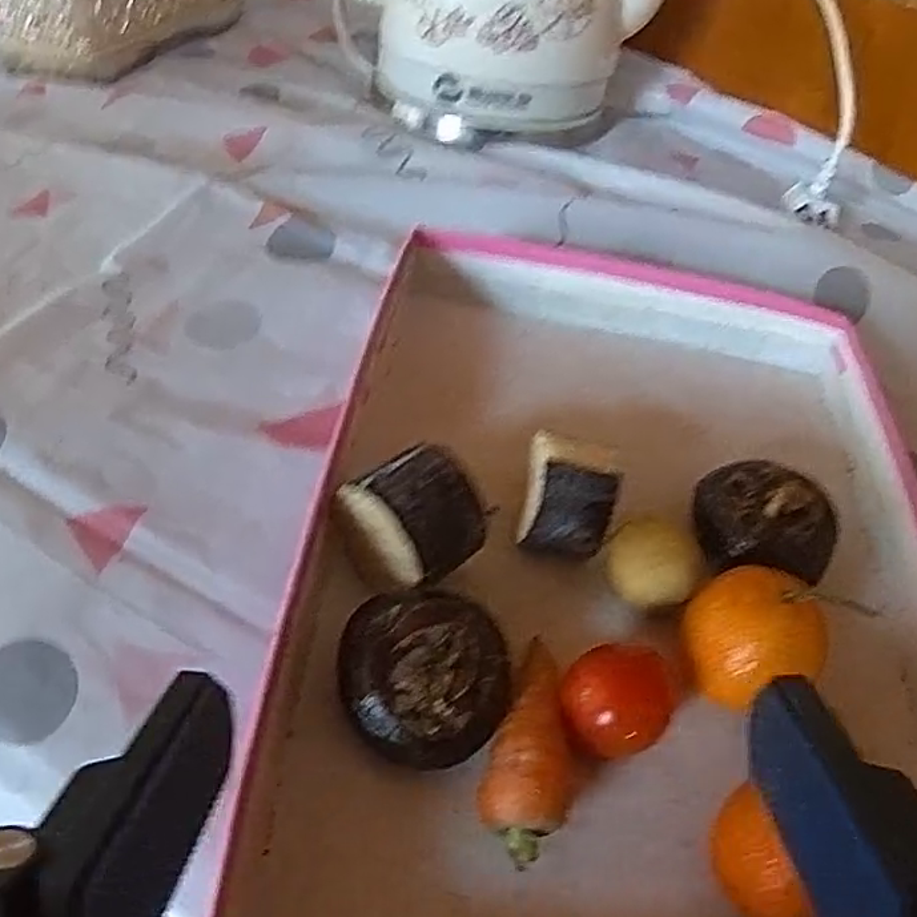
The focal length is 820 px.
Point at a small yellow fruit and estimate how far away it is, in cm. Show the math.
Position in the image: (654, 562)
Edge pixels: (619, 597), (688, 528)
Size in the image = sqrt((688 - 619)^2 + (597 - 528)^2) = 98 px
True size ≈ 2.8 cm
Distance = focal length * true size / size in the image = 820 * 2.8 / 98 = 23.4 cm
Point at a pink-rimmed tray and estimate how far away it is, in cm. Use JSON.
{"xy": [630, 281], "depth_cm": 32.1}
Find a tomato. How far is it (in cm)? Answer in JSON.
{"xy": [619, 700], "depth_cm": 18.5}
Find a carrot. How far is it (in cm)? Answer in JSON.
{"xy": [530, 759], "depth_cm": 17.6}
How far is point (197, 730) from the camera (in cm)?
9.3
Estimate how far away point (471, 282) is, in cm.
32.4
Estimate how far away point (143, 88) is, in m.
0.454
